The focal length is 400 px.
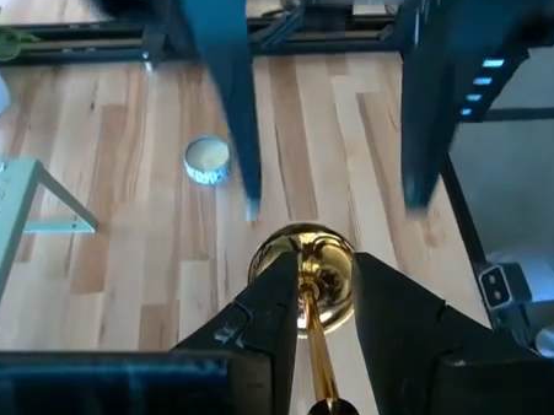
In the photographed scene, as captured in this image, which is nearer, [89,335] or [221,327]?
[221,327]

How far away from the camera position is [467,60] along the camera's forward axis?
0.131 meters

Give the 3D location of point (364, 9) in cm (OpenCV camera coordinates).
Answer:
(15.7, -35.7, 71.0)

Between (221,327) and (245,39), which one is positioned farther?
(245,39)

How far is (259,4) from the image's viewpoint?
2.327 ft

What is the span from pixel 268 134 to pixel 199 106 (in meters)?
0.117

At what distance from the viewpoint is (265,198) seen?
0.535 m

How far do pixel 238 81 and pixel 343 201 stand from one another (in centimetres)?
41.9

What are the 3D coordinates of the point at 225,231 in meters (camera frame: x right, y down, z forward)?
(-0.065, 0.031, 0.510)

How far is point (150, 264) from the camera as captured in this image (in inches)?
19.11

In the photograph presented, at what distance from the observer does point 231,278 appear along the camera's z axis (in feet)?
1.577

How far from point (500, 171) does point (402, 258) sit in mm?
1443

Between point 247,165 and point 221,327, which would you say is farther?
point 247,165

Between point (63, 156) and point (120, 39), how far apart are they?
228mm

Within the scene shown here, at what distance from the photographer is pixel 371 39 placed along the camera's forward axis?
0.673 m

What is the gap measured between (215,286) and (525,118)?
1906mm

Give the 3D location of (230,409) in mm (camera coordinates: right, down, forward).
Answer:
(-4, 19, 36)

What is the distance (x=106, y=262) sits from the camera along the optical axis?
486mm

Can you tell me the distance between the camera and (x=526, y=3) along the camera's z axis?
0.414ft

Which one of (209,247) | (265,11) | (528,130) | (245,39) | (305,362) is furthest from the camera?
(528,130)

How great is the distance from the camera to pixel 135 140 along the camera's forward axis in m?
0.573

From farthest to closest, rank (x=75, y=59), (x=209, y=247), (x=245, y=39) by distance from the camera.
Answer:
1. (x=75, y=59)
2. (x=209, y=247)
3. (x=245, y=39)

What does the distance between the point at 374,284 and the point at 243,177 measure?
65 millimetres
